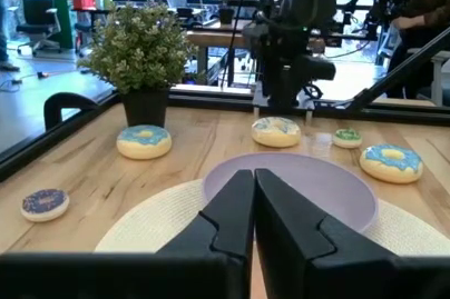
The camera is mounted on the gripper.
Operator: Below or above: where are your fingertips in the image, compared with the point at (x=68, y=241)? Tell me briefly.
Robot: The fingertips appear above the point at (x=68, y=241) in the image.
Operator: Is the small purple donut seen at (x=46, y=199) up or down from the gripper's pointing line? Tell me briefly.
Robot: The gripper should go down.
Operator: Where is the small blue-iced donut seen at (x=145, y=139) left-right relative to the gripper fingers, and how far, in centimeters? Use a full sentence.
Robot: To be in line with the small blue-iced donut seen at (x=145, y=139), the fingertips should slide 12.8 cm left.
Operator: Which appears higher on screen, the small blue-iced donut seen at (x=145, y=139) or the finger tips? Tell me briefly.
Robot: In the shot, the small blue-iced donut seen at (x=145, y=139) appears higher than the finger tips.
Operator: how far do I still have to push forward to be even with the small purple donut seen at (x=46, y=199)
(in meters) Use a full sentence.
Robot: In the pointing direction, the distance still to close between the jaws and the small purple donut seen at (x=46, y=199) is 0.249 m.
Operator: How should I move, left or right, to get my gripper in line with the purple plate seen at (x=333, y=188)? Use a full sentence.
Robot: Compared with the jaws, the purple plate seen at (x=333, y=188) is off to the right.
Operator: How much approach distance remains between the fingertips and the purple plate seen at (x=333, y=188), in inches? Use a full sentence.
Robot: The forward distance from the fingertips along the gripper's axis to the purple plate seen at (x=333, y=188) is 12.0 in.
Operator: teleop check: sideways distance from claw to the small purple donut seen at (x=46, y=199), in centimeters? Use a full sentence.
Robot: Measured sideways from the fingers, the position of the small purple donut seen at (x=46, y=199) is 20.8 cm left.
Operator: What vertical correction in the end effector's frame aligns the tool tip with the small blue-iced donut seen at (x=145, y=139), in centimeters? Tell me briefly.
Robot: Move the gripper 14.8 cm down.
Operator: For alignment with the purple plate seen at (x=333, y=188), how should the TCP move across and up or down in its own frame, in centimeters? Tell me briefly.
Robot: It's 12.8 cm right and 17.6 cm down.
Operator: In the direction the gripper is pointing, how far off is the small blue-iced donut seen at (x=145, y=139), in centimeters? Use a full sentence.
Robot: The approach-axis offset between the TCP and the small blue-iced donut seen at (x=145, y=139) is 40.1 cm.
